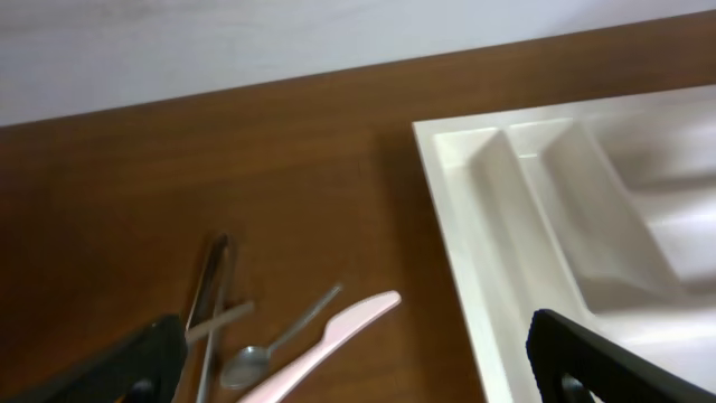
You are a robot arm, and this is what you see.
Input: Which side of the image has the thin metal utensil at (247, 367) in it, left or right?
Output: left
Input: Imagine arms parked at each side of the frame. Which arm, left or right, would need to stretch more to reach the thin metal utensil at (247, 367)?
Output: right
